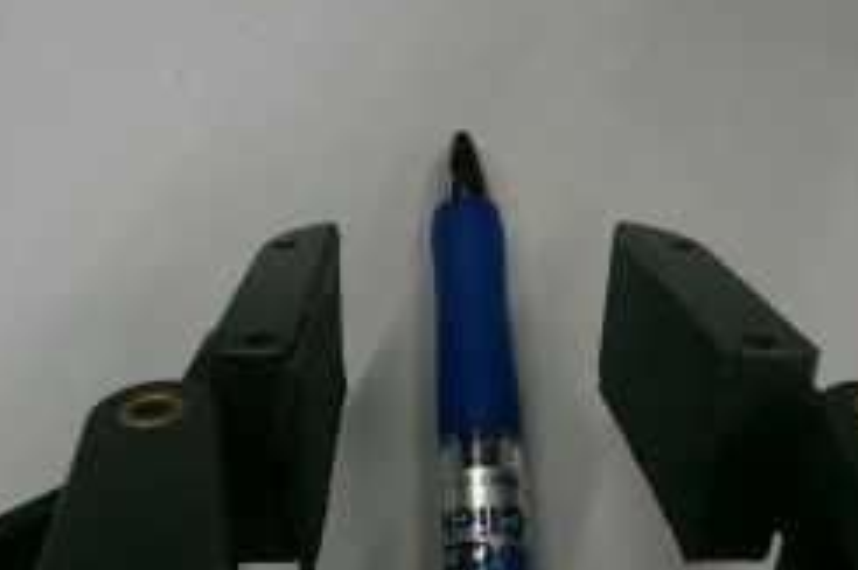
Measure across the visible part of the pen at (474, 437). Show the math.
True size ≈ 1.1 cm
Endpoints: (439, 440), (520, 435)
Size in the image = √((520 - 439)² + (440 - 435)²) = 81 px
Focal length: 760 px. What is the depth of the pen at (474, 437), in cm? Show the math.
Distance from the camera = focal length · true size / size in the image = 760 · 1.1 / 81 = 10.3 cm
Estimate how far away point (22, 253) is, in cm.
12.3
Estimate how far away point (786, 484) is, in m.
0.077
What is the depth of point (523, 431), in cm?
11.3
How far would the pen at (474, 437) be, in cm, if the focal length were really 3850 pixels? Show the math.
Distance from the camera = focal length · true size / size in the image = 3850 · 1.1 / 81 = 52.3 cm
